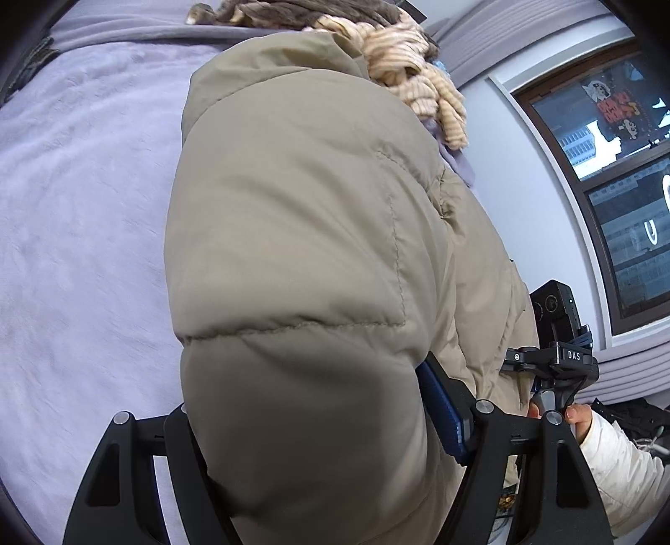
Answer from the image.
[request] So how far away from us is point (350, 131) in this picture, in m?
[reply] 0.088
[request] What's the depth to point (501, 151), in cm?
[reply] 95.4
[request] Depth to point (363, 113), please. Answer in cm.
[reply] 9.3
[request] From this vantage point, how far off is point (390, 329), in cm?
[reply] 7.7
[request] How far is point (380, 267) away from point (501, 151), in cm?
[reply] 135.4
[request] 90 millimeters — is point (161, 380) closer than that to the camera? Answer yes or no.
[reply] No
